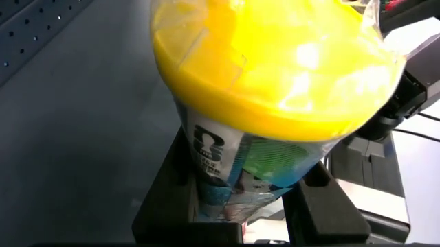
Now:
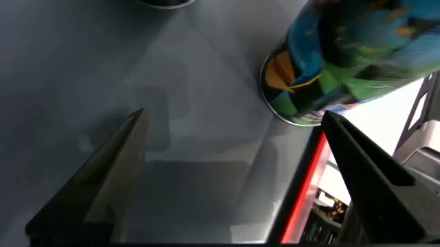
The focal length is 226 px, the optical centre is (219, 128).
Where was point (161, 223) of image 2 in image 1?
out of view
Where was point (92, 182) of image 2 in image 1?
on the gripper
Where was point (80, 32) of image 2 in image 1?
[25, 212]
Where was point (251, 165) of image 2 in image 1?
out of view
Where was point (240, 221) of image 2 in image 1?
out of view
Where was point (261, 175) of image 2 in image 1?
out of view
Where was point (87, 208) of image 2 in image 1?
on the gripper
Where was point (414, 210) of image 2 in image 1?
on the gripper
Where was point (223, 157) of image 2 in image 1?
out of view
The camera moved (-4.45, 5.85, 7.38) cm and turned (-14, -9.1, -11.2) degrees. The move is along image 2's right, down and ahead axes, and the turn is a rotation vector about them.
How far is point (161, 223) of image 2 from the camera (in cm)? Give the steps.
In image 1: out of view, so can't triangulate
Depth by eye ≈ 13.5 cm
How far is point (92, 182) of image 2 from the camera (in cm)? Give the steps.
In image 1: it moves with the camera, so can't triangulate
Depth by eye ≈ 7.9 cm
